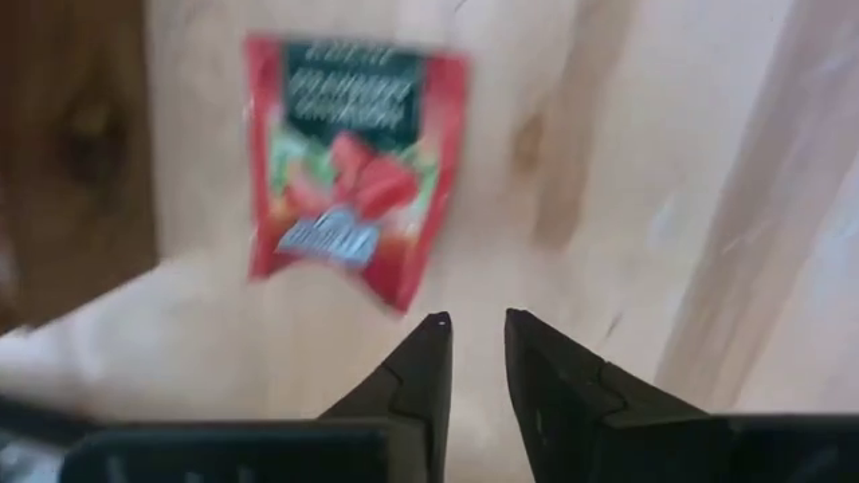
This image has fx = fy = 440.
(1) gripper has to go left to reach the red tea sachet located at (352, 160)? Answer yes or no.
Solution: Yes.
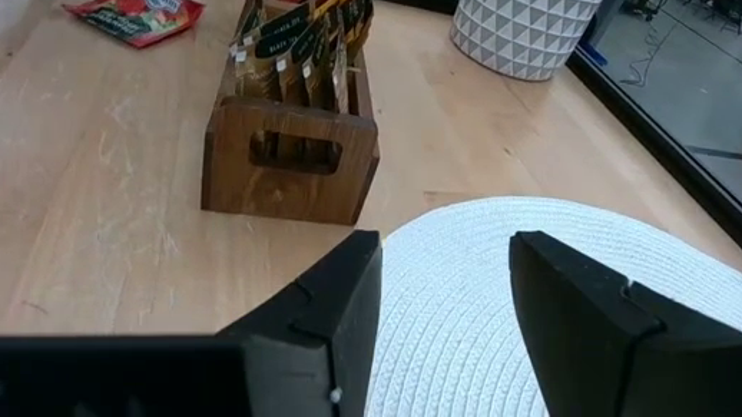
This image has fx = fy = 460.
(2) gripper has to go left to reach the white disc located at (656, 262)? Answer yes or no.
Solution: No.
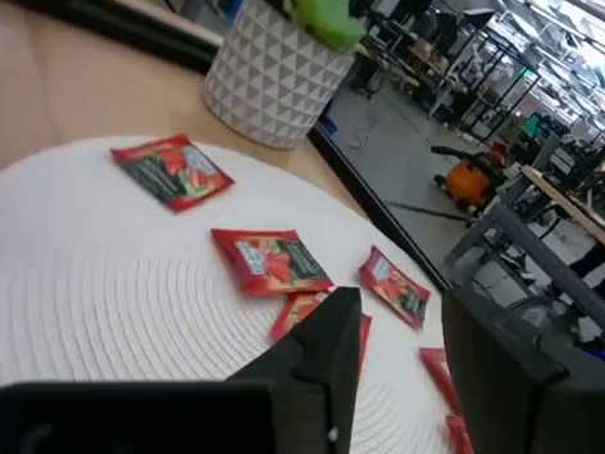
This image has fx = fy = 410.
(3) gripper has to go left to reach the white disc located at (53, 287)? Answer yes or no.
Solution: Yes.
